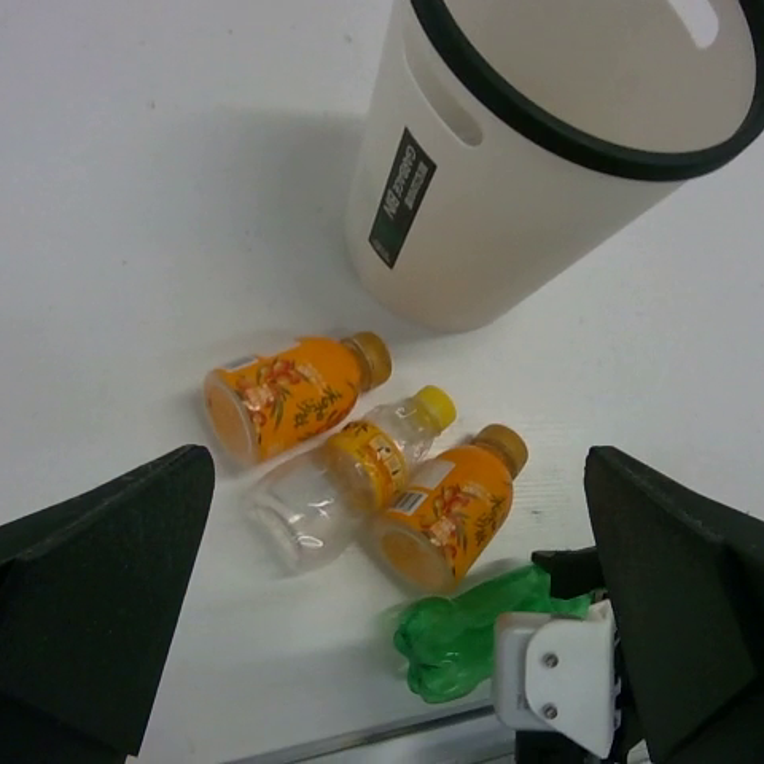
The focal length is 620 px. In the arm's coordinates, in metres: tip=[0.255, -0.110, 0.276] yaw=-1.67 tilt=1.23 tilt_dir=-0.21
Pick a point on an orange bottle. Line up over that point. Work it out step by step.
Orange bottle: pixel (266, 405)
Spot straight below the gripper: (292, 544)
Gap right in the picture ≈ -0.023 m
Gap up in the picture ≈ 0.073 m
Picture right, in the arm's axes = (cos(yaw), sin(yaw)) = (cos(-1.67), sin(-1.67)) = (-0.099, -0.995)
Picture up, in the arm's axes = (-sin(yaw), cos(yaw)) = (0.995, -0.099)
Move = gap right · picture right + gap up · picture up = -0.023 · (-0.099, -0.995) + 0.073 · (0.995, -0.099) = (0.075, 0.016) m
Target = tip + move = (0.255, -0.110) + (0.075, 0.016) = (0.330, -0.094) m
Length of the move = √(0.075² + 0.016²) = 0.077 m
Lined up to begin with (within 0.02 m)? 0.077 ≥ 0.02, so no
